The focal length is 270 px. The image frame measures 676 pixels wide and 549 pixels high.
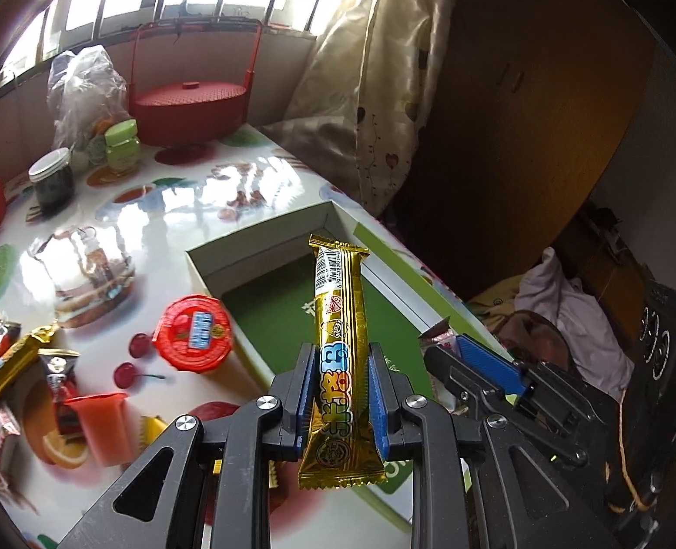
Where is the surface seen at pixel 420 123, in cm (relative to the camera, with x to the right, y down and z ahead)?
(21.1, -39.1, 58.7)

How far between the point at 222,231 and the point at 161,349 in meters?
0.147

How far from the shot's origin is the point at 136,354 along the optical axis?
0.466ft

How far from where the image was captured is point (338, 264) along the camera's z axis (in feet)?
0.453

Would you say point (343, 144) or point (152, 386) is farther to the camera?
point (343, 144)

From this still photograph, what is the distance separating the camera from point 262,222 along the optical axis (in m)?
0.209

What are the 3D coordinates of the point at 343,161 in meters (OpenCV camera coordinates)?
(0.013, -0.275, 0.612)

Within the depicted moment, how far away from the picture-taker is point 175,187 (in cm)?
26.6

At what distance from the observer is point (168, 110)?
11.23 inches

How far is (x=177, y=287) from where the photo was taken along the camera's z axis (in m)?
0.187

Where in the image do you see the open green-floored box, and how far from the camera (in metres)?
(270, 296), 0.206 metres

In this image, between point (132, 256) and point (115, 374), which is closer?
point (115, 374)

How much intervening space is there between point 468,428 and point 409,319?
162mm

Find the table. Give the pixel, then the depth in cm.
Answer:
(166, 209), 23.8 cm

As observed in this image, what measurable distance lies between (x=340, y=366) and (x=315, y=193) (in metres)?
0.258

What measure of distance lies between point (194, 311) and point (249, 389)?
6.3 centimetres

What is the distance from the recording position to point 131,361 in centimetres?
13.8

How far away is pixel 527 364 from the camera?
0.130 m

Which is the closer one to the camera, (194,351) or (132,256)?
(194,351)
